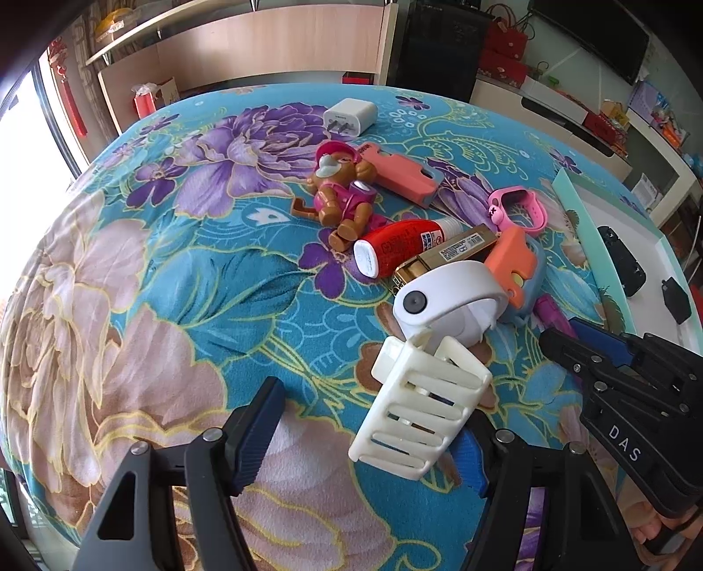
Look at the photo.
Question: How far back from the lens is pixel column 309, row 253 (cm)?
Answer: 15.1 cm from the camera.

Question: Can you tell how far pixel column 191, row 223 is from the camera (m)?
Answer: Maybe 0.158 m.

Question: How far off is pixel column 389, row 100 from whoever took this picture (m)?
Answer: Somewhere near 0.267 m.

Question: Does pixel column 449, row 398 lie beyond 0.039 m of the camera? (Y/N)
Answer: Y

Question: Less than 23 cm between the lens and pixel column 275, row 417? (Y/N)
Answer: Y

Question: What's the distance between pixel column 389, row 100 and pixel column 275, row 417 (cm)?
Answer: Somewhere around 36.2 cm.

